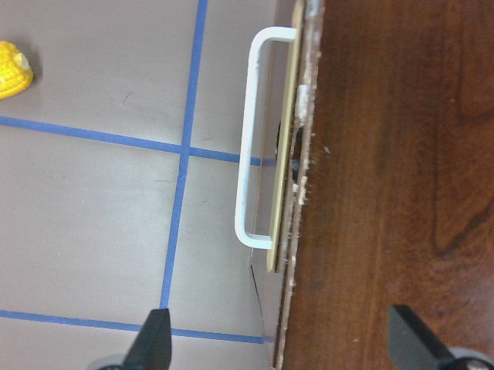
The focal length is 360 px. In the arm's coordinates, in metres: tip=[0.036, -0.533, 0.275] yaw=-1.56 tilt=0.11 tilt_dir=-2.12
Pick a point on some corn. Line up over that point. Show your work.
Corn: at (16, 72)
Going straight down, the gripper lands at: (251, 233)
Offset right in the image ≈ -0.220 m
Offset up in the image ≈ 0.139 m
Image right, in the arm's axes = (cos(yaw), sin(yaw)) = (cos(-1.56), sin(-1.56)) = (0.011, -1.000)
Image up, in the arm's axes = (-sin(yaw), cos(yaw)) = (1.000, 0.011)
Move = offset right * image right + offset up * image up = -0.220 * (0.011, -1.000) + 0.139 * (1.000, 0.011) = (0.137, 0.222) m
Target = tip + move = (0.036, -0.533) + (0.137, 0.222) = (0.173, -0.311) m
Distance to move = sqrt(0.137^2 + 0.222^2) = 0.261 m
Already lined up (within 0.02 m)? 0.261 >= 0.02, so no
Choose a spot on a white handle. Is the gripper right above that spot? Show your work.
White handle: at (276, 34)
Going straight down, the gripper lands at: (251, 233)
Offset right in the image ≈ 0.021 m
Offset up in the image ≈ 0.147 m
Image right, in the arm's axes = (cos(yaw), sin(yaw)) = (cos(-1.56), sin(-1.56)) = (0.011, -1.000)
Image up, in the arm's axes = (-sin(yaw), cos(yaw)) = (1.000, 0.011)
Move = offset right * image right + offset up * image up = 0.021 * (0.011, -1.000) + 0.147 * (1.000, 0.011) = (0.147, -0.019) m
Target = tip + move = (0.036, -0.533) + (0.147, -0.019) = (0.183, -0.552) m
Distance to move = sqrt(0.147^2 + (-0.019)^2) = 0.148 m
Lined up (within 0.02 m)? 0.148 >= 0.02, so no
